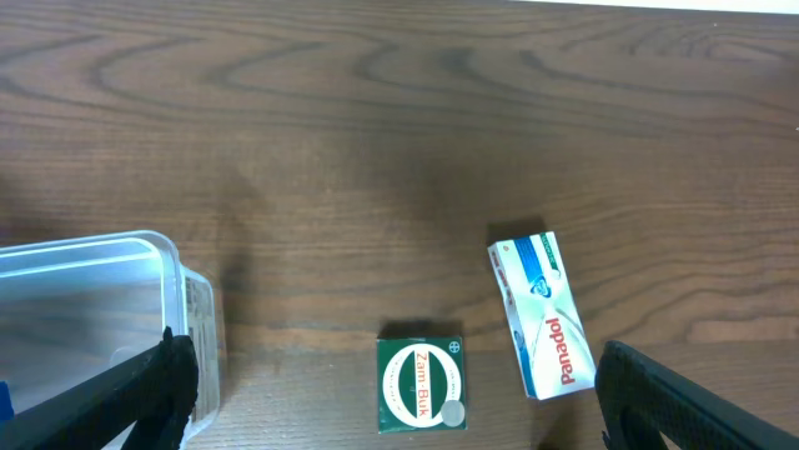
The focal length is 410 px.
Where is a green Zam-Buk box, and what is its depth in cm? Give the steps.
Pixel: (420, 361)
Opposite edges: (378, 386), (463, 383)
Size in the image = sqrt((463 - 378)^2 + (386 - 383)^2) = 85 px
True size: about 6.1 cm
Distance from the camera = focal length * true size / size in the image = 410 * 6.1 / 85 = 29.4 cm
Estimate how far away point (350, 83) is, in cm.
37.7
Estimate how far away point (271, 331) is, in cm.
31.1
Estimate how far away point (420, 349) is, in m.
0.293
